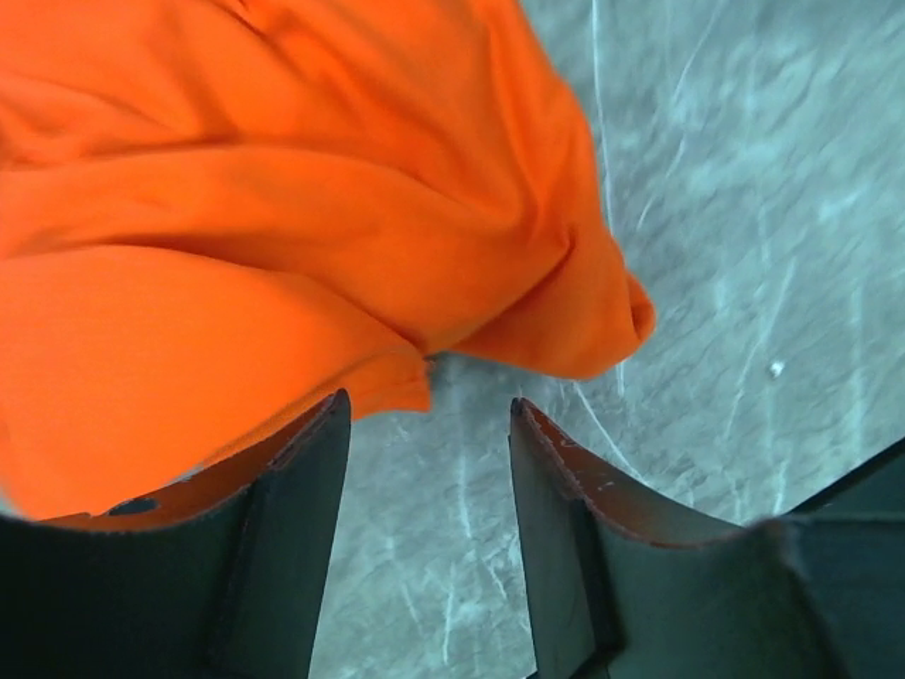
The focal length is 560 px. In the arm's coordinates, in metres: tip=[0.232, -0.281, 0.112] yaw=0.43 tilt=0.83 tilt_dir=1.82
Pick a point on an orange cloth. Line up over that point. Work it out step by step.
Orange cloth: at (272, 201)
Spot straight below the gripper: (402, 375)
Offset right in the image ≈ -0.047 m
Offset up in the image ≈ 0.063 m
Image right, in the arm's axes = (cos(yaw), sin(yaw)) = (cos(0.43), sin(0.43)) = (0.909, 0.417)
Image up, in the arm's axes = (-sin(yaw), cos(yaw)) = (-0.417, 0.909)
Move = offset right · image right + offset up · image up = -0.047 · (0.909, 0.417) + 0.063 · (-0.417, 0.909) = (-0.069, 0.038) m
Goal = tip + move = (0.232, -0.281) + (-0.069, 0.038) = (0.163, -0.243) m
Distance to move = √((-0.069)² + 0.038²) = 0.079 m
Lined up to begin with (within 0.02 m)? 0.079 ≥ 0.02, so no
